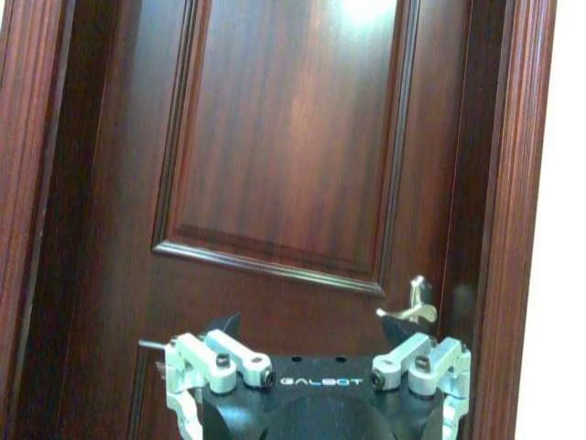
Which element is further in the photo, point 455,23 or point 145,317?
point 455,23

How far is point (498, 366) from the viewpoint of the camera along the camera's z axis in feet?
1.549

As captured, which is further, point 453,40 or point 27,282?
point 453,40

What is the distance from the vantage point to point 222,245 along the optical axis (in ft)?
1.776

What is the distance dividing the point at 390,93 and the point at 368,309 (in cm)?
31.8

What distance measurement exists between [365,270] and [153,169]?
0.412 metres

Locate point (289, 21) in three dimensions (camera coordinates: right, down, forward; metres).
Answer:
(-0.011, -0.290, 0.569)

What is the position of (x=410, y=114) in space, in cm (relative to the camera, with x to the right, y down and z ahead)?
(22.8, -16.4, 59.1)

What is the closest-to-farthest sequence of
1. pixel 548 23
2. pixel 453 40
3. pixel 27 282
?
1. pixel 27 282
2. pixel 548 23
3. pixel 453 40

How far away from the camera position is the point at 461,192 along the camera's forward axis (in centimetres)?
56.3

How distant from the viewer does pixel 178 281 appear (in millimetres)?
528

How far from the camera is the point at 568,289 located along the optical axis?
51.4 cm

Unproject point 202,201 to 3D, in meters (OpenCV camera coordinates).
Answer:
(-0.167, -0.031, 0.539)

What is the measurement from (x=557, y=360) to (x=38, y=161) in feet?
2.761

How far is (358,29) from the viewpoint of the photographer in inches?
23.00

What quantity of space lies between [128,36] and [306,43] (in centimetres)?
31.8

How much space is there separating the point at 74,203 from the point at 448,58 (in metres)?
0.711

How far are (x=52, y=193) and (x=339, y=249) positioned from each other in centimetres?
45.8

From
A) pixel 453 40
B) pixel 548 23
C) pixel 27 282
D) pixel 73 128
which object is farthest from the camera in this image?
pixel 453 40

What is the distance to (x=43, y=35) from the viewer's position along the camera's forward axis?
1.362ft

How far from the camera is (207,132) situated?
0.543m

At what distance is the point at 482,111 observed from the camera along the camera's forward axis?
54.4 cm

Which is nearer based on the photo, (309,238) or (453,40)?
(309,238)
